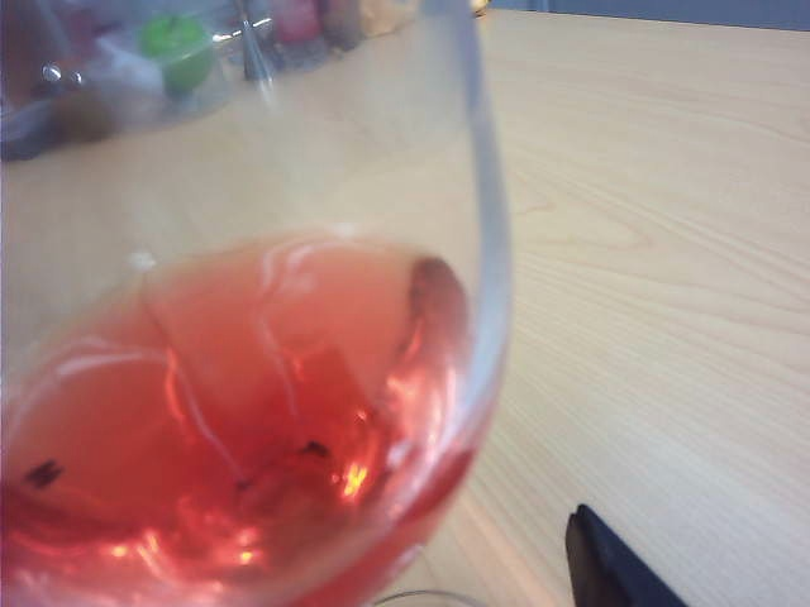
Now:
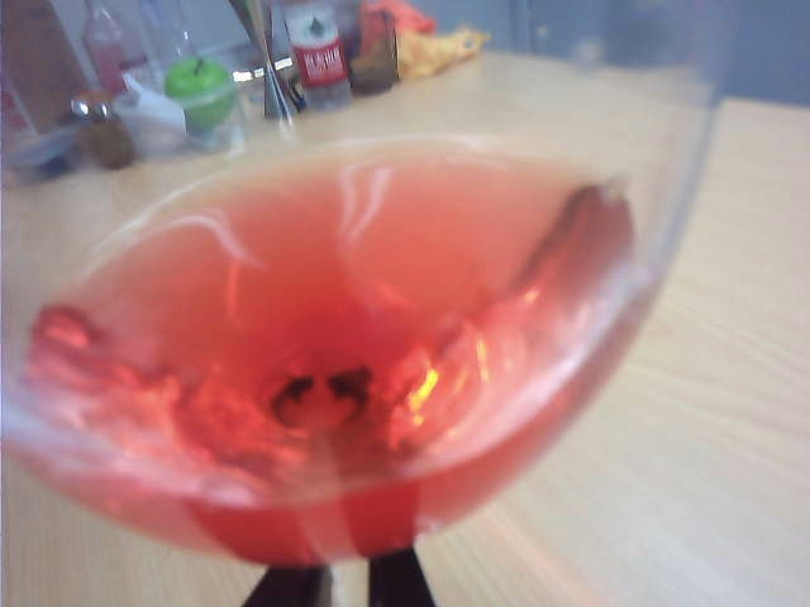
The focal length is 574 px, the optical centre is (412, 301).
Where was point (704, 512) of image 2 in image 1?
[660, 404]
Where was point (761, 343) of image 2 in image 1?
[726, 250]
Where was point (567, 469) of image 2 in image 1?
[531, 375]
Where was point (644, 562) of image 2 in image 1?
[601, 451]
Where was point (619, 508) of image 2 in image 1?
[579, 406]
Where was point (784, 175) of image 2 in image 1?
[759, 93]
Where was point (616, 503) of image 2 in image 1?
[577, 402]
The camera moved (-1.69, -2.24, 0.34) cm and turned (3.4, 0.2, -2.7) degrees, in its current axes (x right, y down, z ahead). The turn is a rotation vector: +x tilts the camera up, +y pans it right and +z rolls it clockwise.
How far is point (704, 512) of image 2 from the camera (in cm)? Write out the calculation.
Match in image 1: (660, 404)
Lens distortion: small
Corrected for the turn = (660, 404) rotated by (-3.4, -0.2, 2.7) degrees = (655, 451)
Disparity in y = 451 − 512 = -61 px
Pixels from centre = 451 − 301 = 150 px
Depth = (focal length × move down − pixels from centre × move ahead) / disparity = (574 × (-2.24) − 150 × 0.34) / (-61) = (-1285.76 − 51) / (-61) = -1336.76 / (-61) = 21.9 cm
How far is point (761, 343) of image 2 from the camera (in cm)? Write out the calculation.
Match in image 1: (726, 250)
Lens distortion: small
Corrected for the turn = (726, 250) rotated by (-3.4, -0.2, 2.7) degrees = (724, 299)
Disparity in y = 299 − 343 = -44 px
Pixels from centre = 299 − 301 = -2 px
Depth = (focal length × move down − pixels from centre × move ahead) / disparity = (574 × (-2.24) − (-2) × 0.34) / (-44) = (-1285.76 − (-0.68)) / (-44) = -1285.08 / (-44) = 29.2 cm
